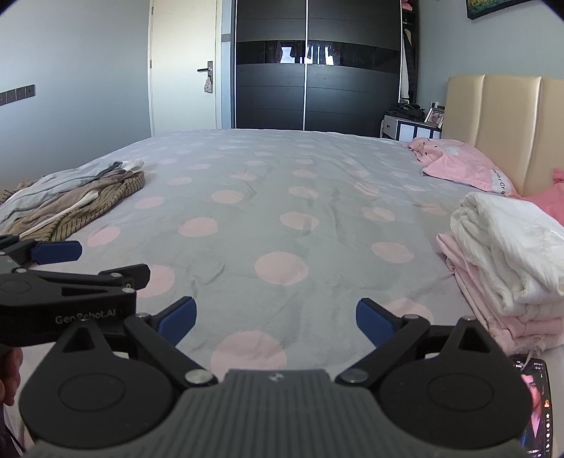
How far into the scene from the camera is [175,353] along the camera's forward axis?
0.07m

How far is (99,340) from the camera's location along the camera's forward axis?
0.209 ft

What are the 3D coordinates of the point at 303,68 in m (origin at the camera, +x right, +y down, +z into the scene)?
(0.243, -1.580, 2.102)

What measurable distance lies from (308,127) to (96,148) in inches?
77.41

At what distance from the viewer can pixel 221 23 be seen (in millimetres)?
1904

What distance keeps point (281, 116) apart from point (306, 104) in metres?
0.27

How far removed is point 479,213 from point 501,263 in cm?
7.9

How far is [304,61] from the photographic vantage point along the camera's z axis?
6.785 ft

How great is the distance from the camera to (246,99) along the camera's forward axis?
2.35 meters

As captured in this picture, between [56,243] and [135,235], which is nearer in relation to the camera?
[56,243]

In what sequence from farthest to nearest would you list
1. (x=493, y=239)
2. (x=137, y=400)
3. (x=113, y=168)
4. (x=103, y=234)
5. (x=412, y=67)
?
(x=412, y=67), (x=113, y=168), (x=103, y=234), (x=493, y=239), (x=137, y=400)

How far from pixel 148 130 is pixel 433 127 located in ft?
8.92

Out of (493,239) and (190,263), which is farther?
(190,263)

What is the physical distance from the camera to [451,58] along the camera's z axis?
4.115ft

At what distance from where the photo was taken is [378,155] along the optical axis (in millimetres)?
1051

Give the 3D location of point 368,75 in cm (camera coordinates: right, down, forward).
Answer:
(84.7, -150.9, 201.6)

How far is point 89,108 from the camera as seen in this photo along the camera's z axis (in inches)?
62.39
